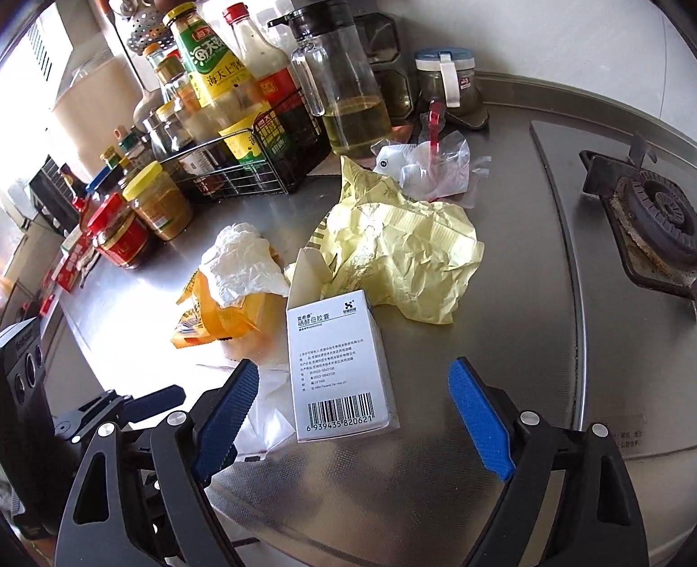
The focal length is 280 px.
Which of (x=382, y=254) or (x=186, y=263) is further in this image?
(x=186, y=263)

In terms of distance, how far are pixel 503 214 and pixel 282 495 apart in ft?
0.883

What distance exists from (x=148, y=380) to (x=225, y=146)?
28.2 cm

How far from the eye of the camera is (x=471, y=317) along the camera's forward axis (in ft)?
0.545

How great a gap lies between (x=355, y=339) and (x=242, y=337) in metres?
0.120

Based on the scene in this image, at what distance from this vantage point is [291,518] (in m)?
0.121

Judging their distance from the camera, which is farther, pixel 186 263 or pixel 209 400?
pixel 186 263

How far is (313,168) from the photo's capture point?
12.49 inches

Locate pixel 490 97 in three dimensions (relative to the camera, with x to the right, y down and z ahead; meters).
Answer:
(0.230, -0.304, 0.331)

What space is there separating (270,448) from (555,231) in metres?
0.272

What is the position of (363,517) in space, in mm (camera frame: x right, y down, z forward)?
(8, 131, 114)

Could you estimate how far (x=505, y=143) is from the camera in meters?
0.266

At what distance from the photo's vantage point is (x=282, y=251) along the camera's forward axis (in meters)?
0.253

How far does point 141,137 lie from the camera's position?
346mm

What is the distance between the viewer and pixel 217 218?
0.333 m

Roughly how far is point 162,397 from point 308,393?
123 mm

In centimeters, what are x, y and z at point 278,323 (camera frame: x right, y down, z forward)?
(-5.3, 3.0, 20.6)

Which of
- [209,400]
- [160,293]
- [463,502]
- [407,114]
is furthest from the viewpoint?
[407,114]

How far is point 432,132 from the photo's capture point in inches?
7.35

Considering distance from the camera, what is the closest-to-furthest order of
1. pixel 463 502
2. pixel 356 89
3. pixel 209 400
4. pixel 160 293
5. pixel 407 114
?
pixel 209 400 < pixel 463 502 < pixel 356 89 < pixel 160 293 < pixel 407 114

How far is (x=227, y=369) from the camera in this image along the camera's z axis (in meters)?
0.196

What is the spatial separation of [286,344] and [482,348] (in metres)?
0.134
